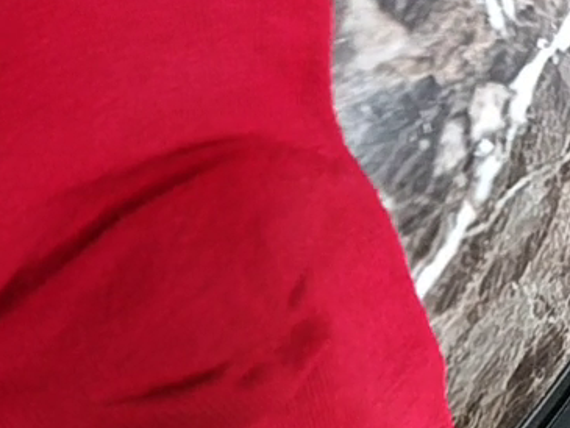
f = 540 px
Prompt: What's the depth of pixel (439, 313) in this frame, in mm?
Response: 110

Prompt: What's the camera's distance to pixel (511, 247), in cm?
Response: 11.9

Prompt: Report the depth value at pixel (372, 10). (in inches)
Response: 3.3

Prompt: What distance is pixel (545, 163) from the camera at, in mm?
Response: 120

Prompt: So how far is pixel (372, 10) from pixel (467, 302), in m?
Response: 0.066

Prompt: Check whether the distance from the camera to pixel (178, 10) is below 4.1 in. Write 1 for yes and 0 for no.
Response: 1

